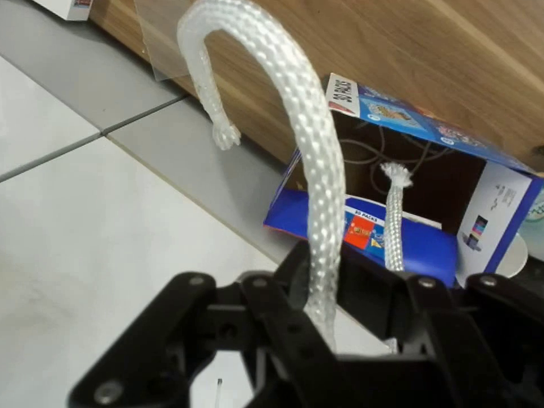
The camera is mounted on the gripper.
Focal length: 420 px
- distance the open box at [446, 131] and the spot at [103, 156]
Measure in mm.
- approximately 393 mm
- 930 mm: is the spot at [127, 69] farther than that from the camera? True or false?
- false
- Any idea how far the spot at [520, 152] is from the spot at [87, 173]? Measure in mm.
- approximately 611 mm
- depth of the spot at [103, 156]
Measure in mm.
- approximately 468 mm
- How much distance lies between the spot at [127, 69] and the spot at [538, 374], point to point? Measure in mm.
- approximately 699 mm
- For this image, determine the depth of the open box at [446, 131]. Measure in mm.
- approximately 486 mm
